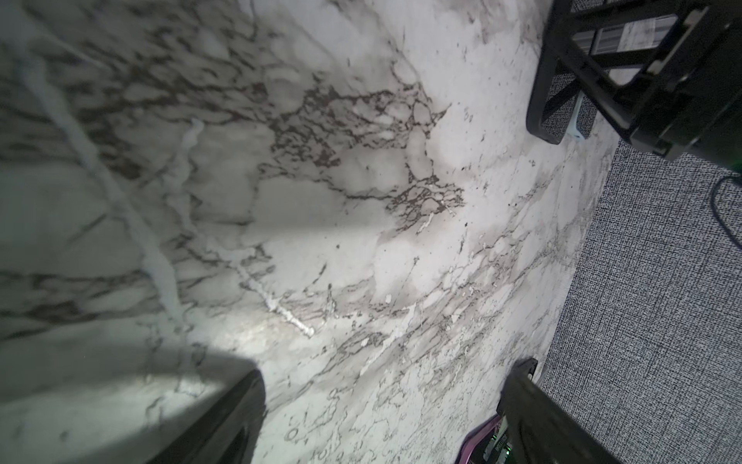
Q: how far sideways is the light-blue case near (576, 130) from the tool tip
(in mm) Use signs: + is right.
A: +199
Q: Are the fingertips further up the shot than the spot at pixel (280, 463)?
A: yes
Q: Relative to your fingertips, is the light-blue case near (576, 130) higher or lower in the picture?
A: higher
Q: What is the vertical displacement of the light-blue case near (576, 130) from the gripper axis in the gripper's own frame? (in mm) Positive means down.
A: -61
